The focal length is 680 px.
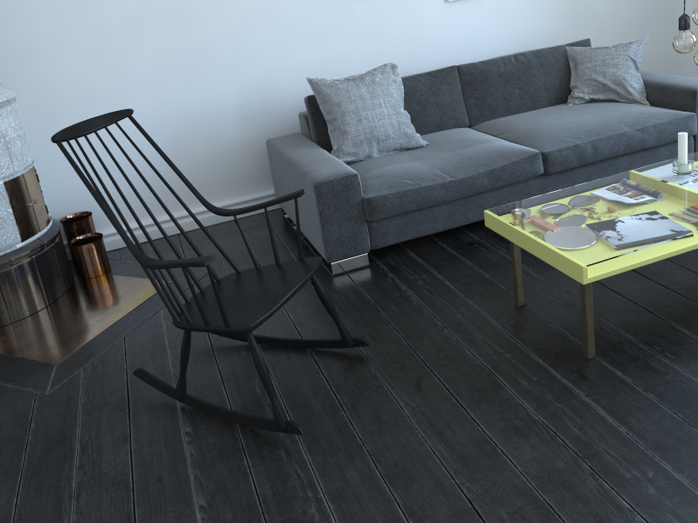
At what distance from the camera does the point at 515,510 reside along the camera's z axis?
1.87m

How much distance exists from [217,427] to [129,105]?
84.4 inches

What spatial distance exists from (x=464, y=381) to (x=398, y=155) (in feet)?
4.98

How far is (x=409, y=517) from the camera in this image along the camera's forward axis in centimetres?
190

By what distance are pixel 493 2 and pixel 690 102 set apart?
136 cm

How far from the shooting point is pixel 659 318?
2.57m

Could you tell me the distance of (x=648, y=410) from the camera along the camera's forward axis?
214cm

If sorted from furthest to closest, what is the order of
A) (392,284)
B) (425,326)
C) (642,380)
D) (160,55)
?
1. (160,55)
2. (392,284)
3. (425,326)
4. (642,380)

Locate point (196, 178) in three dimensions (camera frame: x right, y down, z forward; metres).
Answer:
(-0.91, -0.50, 4.02)

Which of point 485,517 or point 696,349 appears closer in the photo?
point 485,517

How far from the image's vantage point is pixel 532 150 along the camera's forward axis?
337cm

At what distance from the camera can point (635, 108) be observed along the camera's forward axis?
3729 mm

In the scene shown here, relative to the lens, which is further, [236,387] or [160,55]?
[160,55]

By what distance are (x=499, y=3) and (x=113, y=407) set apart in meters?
3.34

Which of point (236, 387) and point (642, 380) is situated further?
point (236, 387)

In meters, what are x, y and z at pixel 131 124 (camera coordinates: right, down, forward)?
(-1.24, -0.78, 3.78)

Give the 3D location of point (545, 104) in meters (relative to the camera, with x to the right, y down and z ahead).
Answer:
(1.21, -0.96, 4.11)

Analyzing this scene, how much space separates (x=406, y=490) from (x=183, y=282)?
1836 mm

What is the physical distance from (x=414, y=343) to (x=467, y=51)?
2.41 metres

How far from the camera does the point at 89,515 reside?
6.78ft

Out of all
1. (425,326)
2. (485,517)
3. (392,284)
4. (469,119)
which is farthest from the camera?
(469,119)

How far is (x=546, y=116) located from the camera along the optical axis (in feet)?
12.7

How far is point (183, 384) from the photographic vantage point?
8.05ft
